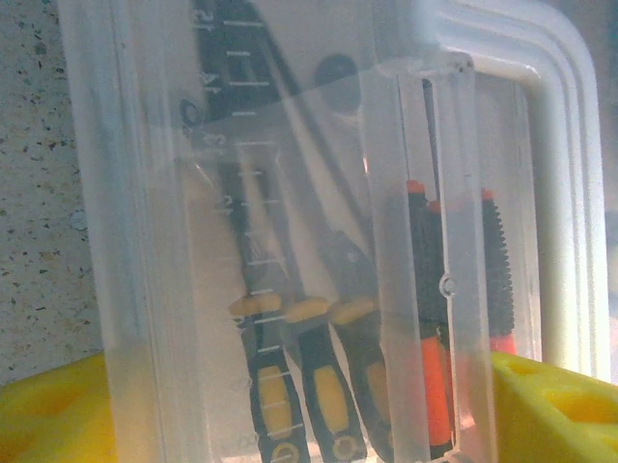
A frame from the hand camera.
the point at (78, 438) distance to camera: 62 mm
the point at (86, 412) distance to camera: 64 mm
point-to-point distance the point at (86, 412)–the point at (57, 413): 4 mm
